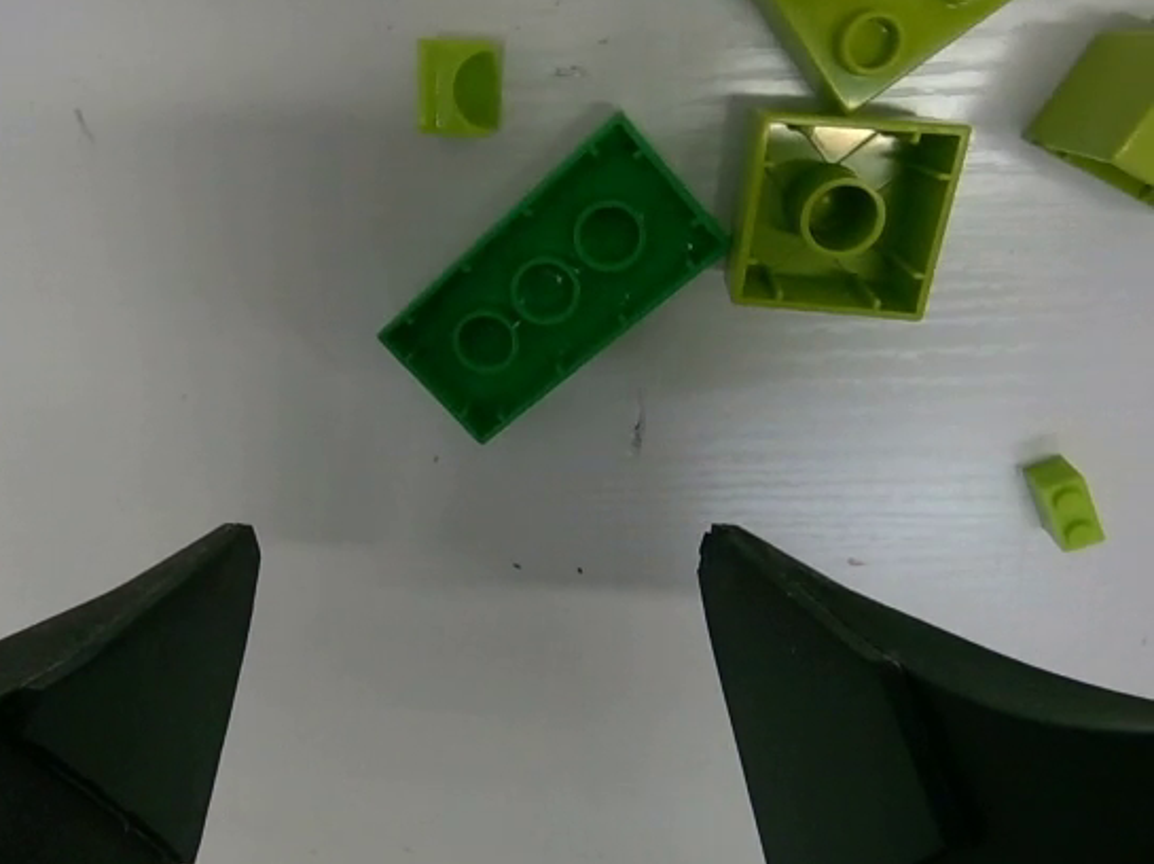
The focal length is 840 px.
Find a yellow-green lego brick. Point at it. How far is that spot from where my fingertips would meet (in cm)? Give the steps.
Where the fingertips would meet: at (476, 536), depth ≈ 14.9 cm
Yellow-green lego brick: at (1057, 488), depth ≈ 16.3 cm
Ahead = object depth − fingertip depth = 16.3 − 14.9 = 1.4 cm
Right of the fingertips ≈ 11.5 cm
Down from the fingertips ≈ -0.7 cm
Straight-line distance = √(ahead² + right² + down²) = √(1.4² + 11.5² + (-0.7)²) = 11.6 cm
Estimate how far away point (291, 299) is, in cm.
18.3
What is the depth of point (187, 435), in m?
0.201
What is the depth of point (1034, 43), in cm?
14.1
